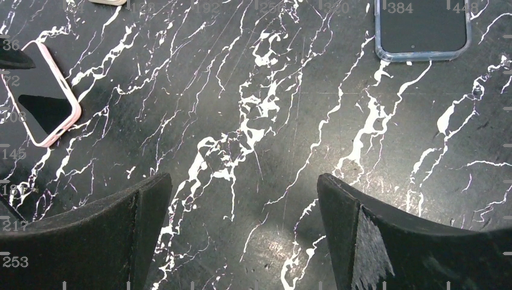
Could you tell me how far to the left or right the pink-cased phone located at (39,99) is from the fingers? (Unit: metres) left: 0.280 m
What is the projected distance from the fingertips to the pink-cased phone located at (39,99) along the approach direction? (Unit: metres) 0.193 m
